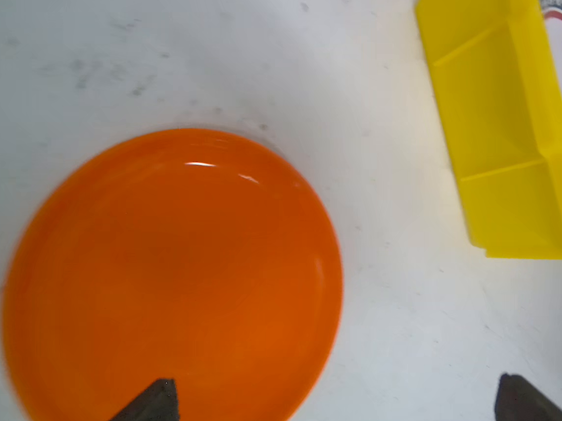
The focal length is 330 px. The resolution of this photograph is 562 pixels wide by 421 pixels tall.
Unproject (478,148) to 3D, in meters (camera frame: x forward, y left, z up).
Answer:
(0.245, -0.162, 0.047)

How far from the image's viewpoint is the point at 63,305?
0.519ft

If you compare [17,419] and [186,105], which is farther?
[186,105]

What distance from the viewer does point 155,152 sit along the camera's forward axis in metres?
0.174

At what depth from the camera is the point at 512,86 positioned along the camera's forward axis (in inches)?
8.19

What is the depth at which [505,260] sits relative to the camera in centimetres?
29.5

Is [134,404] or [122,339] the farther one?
[122,339]

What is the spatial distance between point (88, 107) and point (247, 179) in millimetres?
79

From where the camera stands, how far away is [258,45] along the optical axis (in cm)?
21.5

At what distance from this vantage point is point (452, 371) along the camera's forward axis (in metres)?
0.249

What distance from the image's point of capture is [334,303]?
0.669 feet

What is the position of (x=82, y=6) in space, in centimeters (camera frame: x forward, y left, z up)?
(18.0, 9.4, 9.3)

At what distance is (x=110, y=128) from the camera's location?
178mm

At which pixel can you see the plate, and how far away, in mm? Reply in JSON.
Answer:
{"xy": [170, 294], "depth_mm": 176}

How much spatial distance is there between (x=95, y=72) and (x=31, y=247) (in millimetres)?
82

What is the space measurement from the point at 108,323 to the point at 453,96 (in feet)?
0.918

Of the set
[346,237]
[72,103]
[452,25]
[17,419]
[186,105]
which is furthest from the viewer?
[452,25]

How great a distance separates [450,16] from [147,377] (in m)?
0.309
